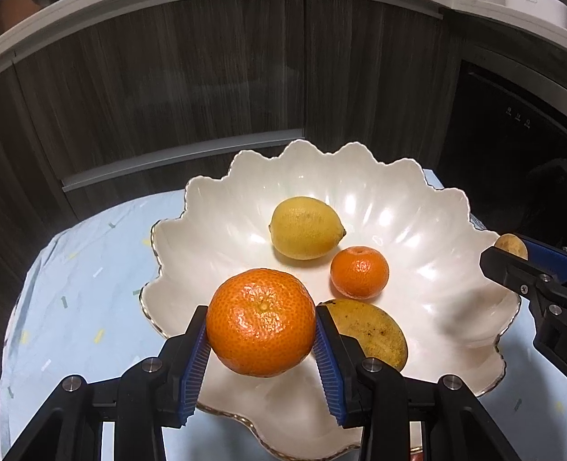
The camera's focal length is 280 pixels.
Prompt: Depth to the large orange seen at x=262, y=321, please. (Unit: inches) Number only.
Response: 3.6

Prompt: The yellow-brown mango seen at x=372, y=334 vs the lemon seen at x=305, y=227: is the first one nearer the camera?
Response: yes

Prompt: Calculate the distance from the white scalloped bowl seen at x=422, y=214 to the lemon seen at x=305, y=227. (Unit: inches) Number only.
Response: 5.1

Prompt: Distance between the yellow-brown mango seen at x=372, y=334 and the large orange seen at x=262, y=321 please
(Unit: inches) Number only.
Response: 4.2

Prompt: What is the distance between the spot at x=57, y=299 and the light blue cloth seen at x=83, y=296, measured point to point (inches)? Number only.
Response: 1.4

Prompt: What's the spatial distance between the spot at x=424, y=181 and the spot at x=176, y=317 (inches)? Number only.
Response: 10.2

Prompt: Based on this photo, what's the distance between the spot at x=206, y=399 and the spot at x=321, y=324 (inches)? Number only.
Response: 2.9

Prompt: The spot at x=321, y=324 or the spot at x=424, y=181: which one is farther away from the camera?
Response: spot at x=424, y=181

